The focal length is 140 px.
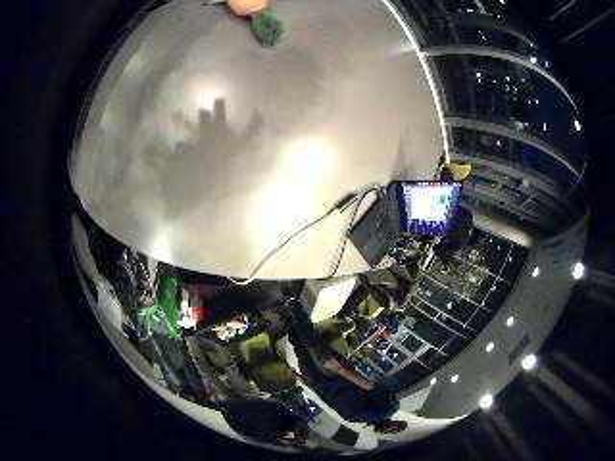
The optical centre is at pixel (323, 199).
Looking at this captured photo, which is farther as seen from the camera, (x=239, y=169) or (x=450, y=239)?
(x=450, y=239)

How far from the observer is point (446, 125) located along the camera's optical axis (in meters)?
1.85

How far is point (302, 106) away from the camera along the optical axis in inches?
9.22

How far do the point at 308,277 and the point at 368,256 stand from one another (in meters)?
0.26

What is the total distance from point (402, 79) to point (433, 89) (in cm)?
179.2

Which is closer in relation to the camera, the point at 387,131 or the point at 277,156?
the point at 277,156

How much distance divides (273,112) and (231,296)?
4.704 feet

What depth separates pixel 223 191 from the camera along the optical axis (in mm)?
199

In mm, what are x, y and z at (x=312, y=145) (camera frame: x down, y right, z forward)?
(-90, -28, 269)

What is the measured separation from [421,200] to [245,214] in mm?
546

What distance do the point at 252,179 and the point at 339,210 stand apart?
20.8cm

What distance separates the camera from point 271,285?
112.1 cm

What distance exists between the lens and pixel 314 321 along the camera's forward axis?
1180 mm

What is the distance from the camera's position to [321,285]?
1120mm

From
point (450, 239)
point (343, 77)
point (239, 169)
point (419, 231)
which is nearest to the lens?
point (239, 169)

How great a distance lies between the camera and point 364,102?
1.024 feet

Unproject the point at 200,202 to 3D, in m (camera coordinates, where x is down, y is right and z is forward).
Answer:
(0.017, -0.198, 0.180)

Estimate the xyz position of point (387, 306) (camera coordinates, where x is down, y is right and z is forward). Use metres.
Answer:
(1.198, 0.630, 1.177)

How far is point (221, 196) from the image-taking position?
0.20 m

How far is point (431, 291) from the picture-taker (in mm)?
4133

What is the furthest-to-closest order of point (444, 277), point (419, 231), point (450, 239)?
1. point (444, 277)
2. point (450, 239)
3. point (419, 231)

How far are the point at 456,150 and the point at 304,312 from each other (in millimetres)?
3816

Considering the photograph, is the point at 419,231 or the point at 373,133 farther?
the point at 419,231
